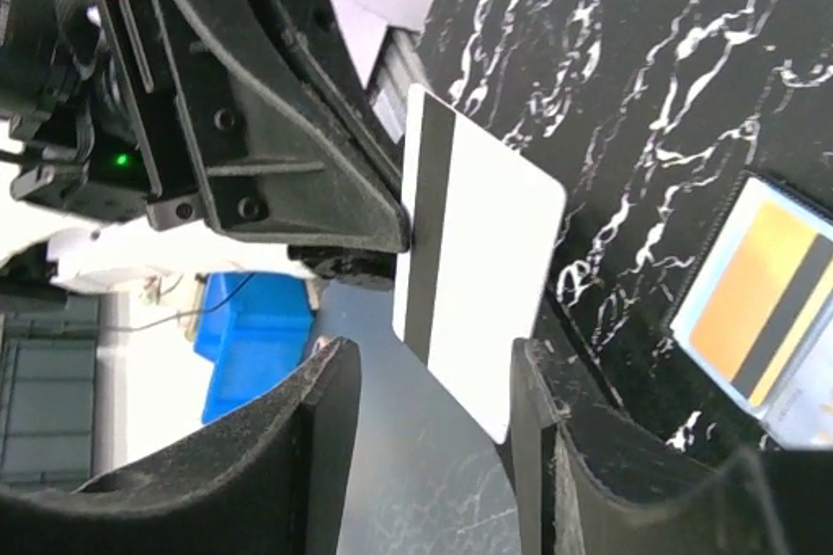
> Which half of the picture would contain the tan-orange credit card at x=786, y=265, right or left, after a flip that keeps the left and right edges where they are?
right
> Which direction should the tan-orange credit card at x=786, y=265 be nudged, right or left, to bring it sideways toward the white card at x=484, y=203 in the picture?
left
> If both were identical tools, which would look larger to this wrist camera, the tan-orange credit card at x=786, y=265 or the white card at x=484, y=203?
the white card
